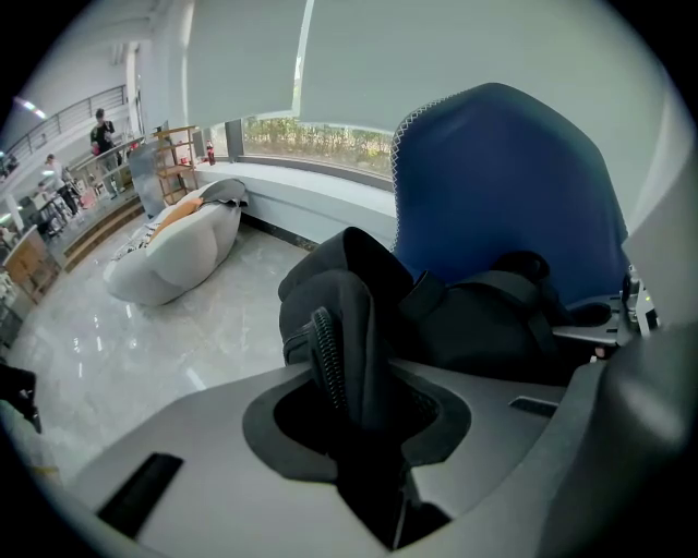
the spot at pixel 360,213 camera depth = 64.2 centimeters.
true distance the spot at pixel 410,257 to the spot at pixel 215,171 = 149.1 centimeters.
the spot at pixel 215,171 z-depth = 90.1 centimeters.
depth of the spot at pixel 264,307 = 67.6 centimeters.
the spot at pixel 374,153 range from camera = 81.0 centimeters.
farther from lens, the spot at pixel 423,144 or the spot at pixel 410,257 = The spot at pixel 410,257.
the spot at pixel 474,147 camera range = 16.9 centimeters.
